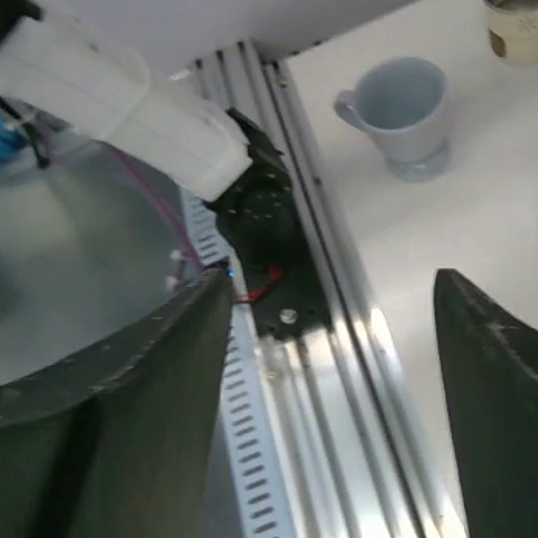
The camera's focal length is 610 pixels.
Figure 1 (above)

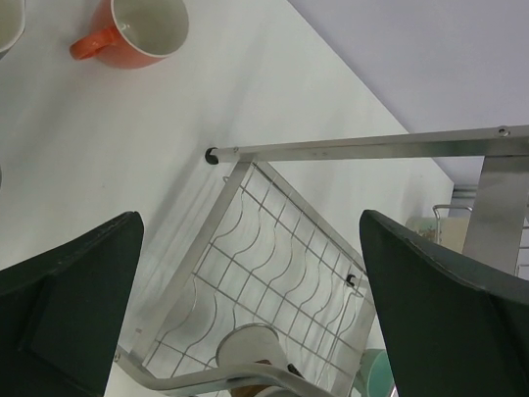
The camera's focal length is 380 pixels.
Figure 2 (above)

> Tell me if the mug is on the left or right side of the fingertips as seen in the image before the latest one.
Right
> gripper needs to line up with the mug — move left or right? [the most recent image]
Left
